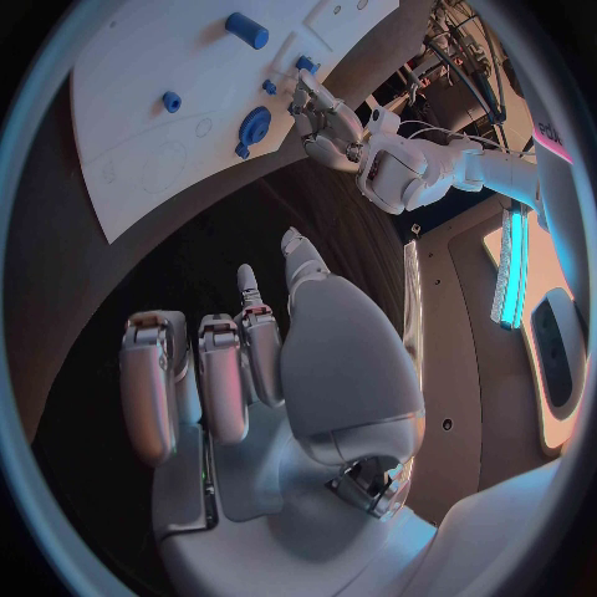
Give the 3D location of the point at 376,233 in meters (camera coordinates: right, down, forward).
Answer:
(0.964, -0.611, 1.781)

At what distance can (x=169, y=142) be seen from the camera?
0.122 m

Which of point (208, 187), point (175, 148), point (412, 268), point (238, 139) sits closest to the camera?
point (175, 148)

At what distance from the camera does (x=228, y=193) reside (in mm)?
357

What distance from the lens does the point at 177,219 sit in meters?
0.256

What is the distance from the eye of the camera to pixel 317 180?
1.195 metres

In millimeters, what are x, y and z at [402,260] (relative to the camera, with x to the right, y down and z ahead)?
(1673, -466, 2261)

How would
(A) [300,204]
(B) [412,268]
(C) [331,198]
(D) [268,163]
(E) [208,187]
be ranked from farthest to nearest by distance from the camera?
(B) [412,268] → (C) [331,198] → (A) [300,204] → (D) [268,163] → (E) [208,187]

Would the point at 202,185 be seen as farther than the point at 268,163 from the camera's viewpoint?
No

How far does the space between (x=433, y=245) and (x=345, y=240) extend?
1.966 meters

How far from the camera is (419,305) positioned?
5.309ft

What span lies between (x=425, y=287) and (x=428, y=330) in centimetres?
56.3

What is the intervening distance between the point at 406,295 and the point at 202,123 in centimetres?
231.0

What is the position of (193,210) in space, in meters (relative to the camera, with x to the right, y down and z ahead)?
(-0.202, -0.141, 0.286)

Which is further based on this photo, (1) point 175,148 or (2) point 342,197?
(2) point 342,197

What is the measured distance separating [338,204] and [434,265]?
63.34 inches

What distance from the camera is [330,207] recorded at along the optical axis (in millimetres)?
1216

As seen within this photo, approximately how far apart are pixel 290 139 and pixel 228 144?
25.7 centimetres

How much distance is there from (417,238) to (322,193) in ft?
7.688

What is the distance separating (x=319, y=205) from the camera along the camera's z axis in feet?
3.635

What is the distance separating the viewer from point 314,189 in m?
1.120

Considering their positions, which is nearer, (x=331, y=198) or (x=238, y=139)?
(x=238, y=139)

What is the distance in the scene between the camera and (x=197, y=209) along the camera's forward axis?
0.963 ft
